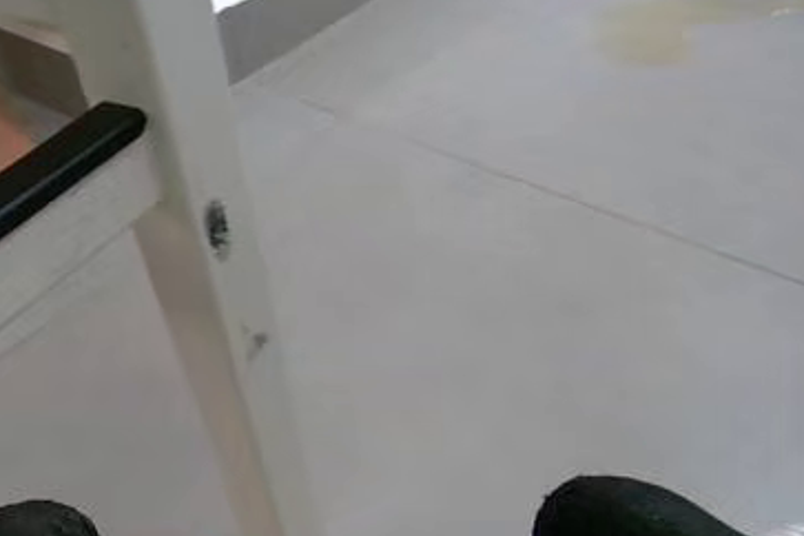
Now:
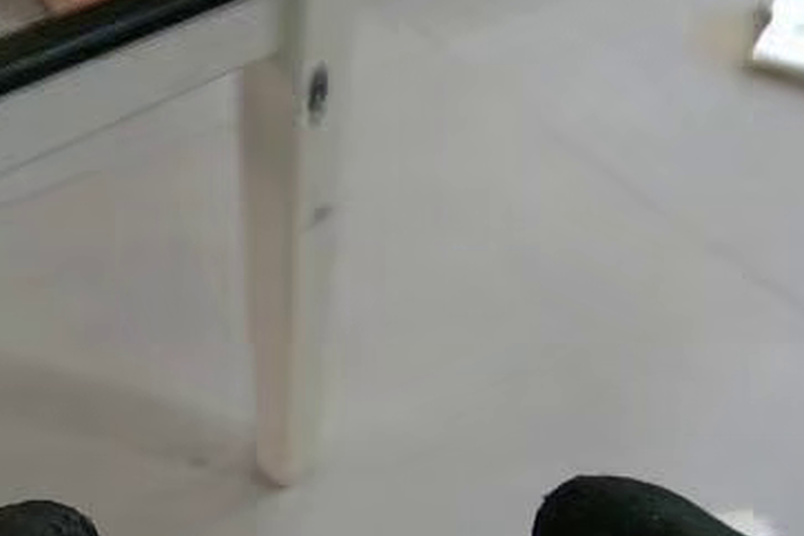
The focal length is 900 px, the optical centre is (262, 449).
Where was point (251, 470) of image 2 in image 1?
out of view
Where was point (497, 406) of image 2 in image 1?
[502, 473]
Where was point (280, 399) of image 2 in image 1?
[270, 532]
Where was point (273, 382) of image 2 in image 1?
[258, 516]
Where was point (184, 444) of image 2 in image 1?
out of view
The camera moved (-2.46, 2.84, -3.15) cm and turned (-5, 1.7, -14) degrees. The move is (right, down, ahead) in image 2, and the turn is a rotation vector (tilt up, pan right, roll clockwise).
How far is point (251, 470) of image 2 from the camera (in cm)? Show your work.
Same point in image 1: out of view, so can't triangulate
Estimated depth: about 55.0 cm
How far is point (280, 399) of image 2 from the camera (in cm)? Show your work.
Same point in image 1: (270, 532)
Lens distortion: small
Without the rotation = (270, 532) rotated by (5, -1.7, 14) degrees = (233, 450)
Disparity in y = 450 - 399 = 51 px
Pixels from centre = 450 - 449 = 1 px
Depth = (focal length * move down - pixels from centre * move ahead) / disparity = (900 * 2.84 - 1 * (-3.15)) / 51 = (2556 - (-3.15)) / 51 = 2559.15 / 51 = 50.2 cm
